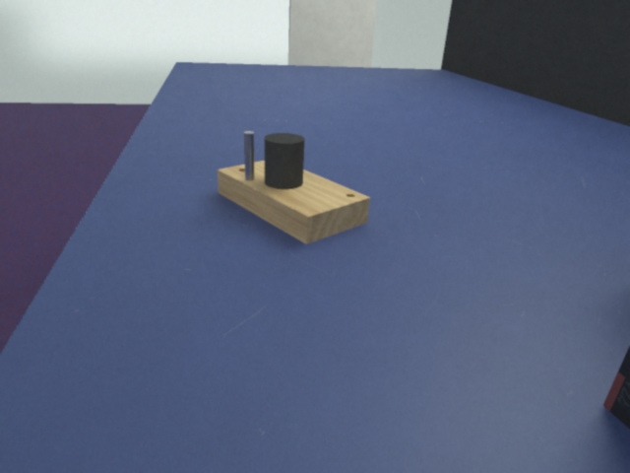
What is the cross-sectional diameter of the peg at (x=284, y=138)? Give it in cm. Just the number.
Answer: 4
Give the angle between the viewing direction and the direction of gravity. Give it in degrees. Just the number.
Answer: 63
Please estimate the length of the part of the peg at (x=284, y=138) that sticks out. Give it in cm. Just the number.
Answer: 4
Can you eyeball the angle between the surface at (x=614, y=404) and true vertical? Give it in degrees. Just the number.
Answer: 0
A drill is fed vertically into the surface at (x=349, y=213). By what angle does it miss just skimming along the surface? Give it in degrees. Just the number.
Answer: 0
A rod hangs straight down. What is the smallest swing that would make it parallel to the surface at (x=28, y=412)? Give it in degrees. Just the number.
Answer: 90
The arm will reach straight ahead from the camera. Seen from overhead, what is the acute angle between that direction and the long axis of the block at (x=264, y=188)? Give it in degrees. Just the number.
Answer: 43
